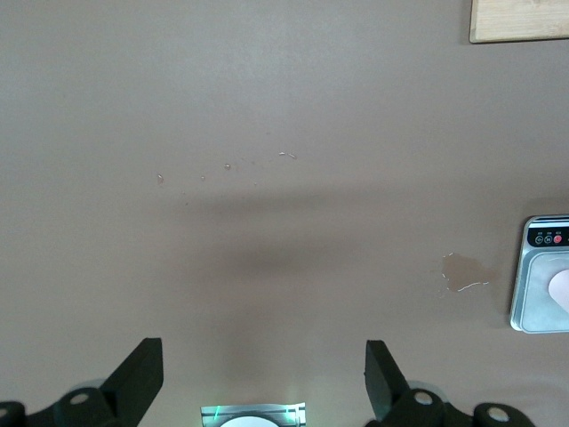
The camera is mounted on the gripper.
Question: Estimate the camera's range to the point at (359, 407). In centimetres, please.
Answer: Around 64.7 centimetres.

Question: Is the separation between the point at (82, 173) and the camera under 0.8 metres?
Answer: yes

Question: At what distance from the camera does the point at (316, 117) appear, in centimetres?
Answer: 49.5 centimetres from the camera.

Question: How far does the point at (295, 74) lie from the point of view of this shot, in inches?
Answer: I'd say 18.8 inches.

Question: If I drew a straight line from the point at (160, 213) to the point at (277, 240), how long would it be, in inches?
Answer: Looks like 7.3 inches.

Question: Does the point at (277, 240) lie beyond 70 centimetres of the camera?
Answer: no

